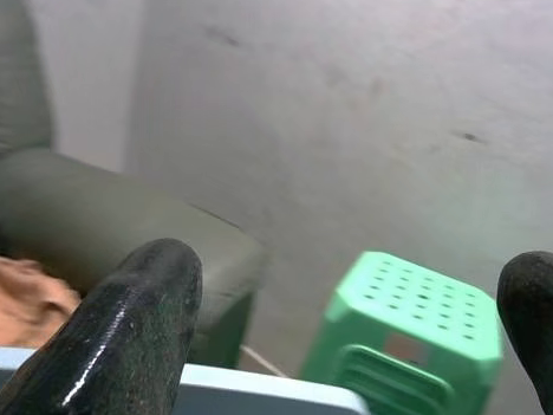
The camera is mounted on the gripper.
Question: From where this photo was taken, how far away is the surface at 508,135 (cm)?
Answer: 85.1 centimetres.

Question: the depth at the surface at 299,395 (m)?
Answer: Close to 0.417 metres.

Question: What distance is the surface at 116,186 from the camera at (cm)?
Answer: About 93.2 centimetres from the camera.

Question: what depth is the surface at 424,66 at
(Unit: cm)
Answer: Estimated at 92.4 centimetres.

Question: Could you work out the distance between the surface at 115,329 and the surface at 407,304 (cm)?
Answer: About 71.2 centimetres, straight-line.

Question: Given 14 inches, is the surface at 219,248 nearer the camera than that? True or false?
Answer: False

